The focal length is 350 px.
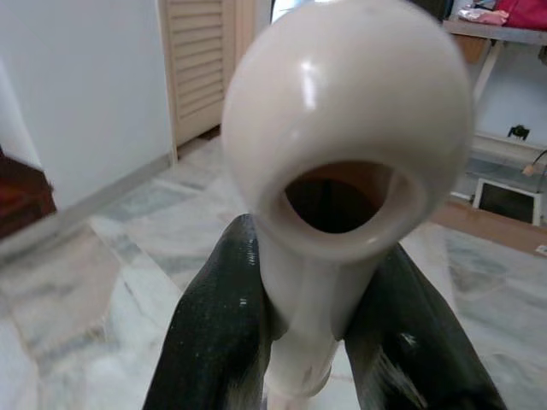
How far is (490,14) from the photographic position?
117.6 centimetres

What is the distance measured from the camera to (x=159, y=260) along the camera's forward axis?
1.121 metres

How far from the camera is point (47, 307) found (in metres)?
0.956

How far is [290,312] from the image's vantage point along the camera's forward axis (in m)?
0.066

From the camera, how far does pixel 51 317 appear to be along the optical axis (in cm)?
93.4

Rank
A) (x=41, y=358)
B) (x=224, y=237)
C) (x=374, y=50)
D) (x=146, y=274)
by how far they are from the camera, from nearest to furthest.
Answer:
(x=374, y=50) → (x=224, y=237) → (x=41, y=358) → (x=146, y=274)

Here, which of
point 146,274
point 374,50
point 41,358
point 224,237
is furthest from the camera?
point 146,274

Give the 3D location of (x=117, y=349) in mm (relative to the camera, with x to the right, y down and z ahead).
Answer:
(-402, 364, 876)

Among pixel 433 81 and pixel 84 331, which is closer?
pixel 433 81

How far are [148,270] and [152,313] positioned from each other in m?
0.171

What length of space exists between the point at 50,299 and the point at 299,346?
112.9cm

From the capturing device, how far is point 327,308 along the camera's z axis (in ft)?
0.209

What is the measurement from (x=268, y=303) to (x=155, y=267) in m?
1.110

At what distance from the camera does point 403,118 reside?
0.050 meters

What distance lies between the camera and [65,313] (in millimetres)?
943

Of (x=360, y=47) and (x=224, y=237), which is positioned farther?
(x=224, y=237)

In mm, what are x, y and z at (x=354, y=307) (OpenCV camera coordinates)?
(15, 20, 68)

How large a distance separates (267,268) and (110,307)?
1.052m

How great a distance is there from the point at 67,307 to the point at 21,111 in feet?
1.873

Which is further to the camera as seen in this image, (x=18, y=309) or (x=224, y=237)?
(x=18, y=309)

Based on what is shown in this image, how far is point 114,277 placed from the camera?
3.466ft

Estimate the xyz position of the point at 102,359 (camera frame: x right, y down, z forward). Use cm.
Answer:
(-42.8, 37.9, 85.6)

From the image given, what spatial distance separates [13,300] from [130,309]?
0.327 meters
